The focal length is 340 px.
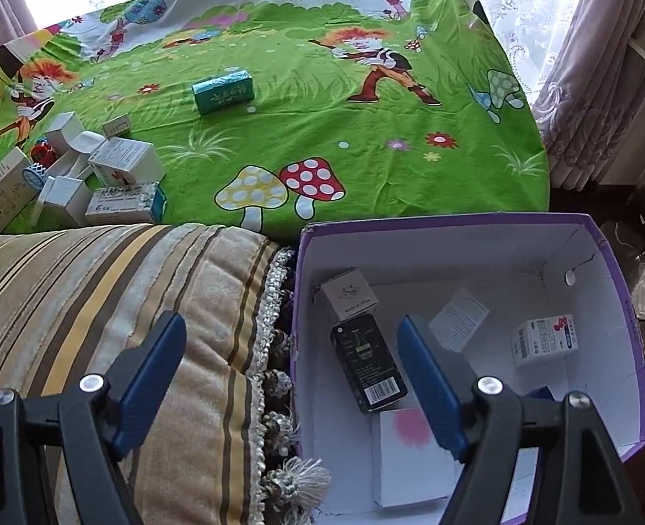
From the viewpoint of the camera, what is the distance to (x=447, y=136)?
0.331m

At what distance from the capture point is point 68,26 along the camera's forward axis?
46.0 centimetres

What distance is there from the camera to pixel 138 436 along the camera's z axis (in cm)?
6.9

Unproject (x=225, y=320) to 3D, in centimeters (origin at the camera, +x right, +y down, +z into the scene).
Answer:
(-5.2, 3.2, 17.8)

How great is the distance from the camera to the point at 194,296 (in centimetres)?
17.7

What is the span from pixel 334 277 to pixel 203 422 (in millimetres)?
209

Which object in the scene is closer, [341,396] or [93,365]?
[93,365]

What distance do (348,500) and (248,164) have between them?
331mm

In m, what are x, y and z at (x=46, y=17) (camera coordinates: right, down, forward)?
(-0.716, -0.618, 0.478)

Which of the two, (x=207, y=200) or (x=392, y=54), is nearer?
(x=207, y=200)

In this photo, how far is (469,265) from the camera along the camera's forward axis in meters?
0.334

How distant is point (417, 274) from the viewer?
337mm

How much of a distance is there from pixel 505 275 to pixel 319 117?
0.278m

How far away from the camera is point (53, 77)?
1.392ft

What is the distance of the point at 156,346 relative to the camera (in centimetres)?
9.1

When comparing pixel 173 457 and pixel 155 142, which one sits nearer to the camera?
pixel 173 457

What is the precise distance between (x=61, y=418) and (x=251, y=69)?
1.525 feet

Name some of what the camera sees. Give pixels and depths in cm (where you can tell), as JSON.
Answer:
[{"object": "barcode", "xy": [382, 391], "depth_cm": 27.5}, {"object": "small grey cube box", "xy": [349, 292], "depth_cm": 31.1}, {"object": "red-and-white packet", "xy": [545, 339], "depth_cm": 28.6}, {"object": "pink blotch", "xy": [412, 427], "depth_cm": 25.8}, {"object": "purple-walled carton", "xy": [629, 323]}, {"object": "white leaflet", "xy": [460, 320], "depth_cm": 30.4}]
